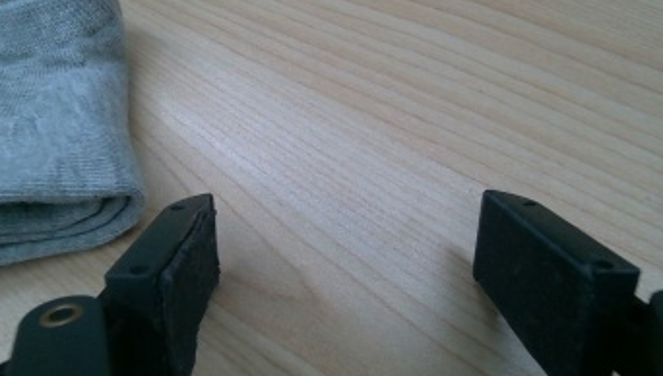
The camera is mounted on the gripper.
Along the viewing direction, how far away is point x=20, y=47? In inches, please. That's 4.6 inches.
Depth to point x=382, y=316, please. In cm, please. Depth: 10.2 centimetres.
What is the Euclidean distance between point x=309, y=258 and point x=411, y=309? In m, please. Close to 0.028 metres.
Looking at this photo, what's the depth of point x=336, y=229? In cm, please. I'd estimate 11.4 centimetres.
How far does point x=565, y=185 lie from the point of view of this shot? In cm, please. 12.3 centimetres from the camera.
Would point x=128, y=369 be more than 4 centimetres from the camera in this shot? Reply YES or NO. YES.
